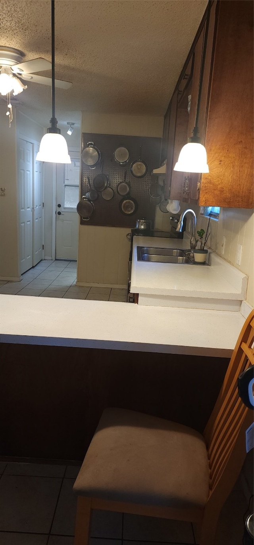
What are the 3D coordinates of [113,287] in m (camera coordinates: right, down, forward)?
(-0.20, 0.22, 5.14)

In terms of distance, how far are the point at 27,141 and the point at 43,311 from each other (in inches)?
177

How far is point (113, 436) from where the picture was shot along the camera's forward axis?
125 cm

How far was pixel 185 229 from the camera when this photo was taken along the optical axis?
4.17 meters

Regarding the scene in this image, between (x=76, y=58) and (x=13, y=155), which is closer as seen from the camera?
(x=76, y=58)

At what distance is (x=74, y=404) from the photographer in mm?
1746

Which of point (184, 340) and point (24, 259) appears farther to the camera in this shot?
point (24, 259)

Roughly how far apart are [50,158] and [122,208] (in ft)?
11.2

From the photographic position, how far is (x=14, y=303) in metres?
1.65

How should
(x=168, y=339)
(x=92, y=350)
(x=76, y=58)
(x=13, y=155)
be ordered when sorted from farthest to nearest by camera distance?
1. (x=13, y=155)
2. (x=76, y=58)
3. (x=92, y=350)
4. (x=168, y=339)

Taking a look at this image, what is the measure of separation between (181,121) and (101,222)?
93.0 inches

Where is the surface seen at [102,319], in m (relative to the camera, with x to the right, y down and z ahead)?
(-0.10, 0.20, 1.51)

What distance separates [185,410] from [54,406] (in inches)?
25.2

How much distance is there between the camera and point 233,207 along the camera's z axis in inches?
66.1

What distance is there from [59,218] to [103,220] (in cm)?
189

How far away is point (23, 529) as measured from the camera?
1.47 metres

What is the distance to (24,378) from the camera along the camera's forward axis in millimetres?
1712

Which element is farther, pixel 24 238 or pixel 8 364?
pixel 24 238

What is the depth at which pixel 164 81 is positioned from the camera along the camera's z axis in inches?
126

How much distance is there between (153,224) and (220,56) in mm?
3538

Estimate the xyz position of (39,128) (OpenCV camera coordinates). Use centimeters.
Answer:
(-148, -244, 602)

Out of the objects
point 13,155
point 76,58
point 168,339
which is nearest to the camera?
point 168,339

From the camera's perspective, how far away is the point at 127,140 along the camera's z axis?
4.79 m
